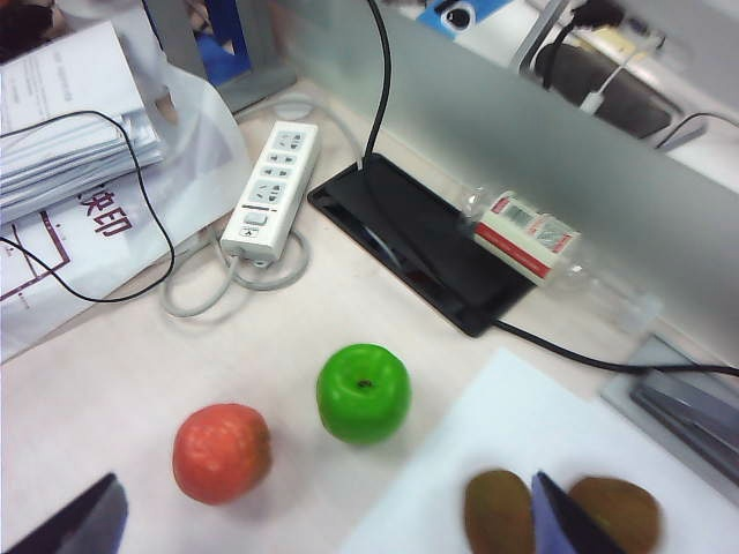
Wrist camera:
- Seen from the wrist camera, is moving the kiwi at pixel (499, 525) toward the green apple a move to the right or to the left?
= left
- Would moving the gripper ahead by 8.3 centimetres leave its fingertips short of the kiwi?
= Yep.
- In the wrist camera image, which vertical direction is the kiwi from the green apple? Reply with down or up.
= down
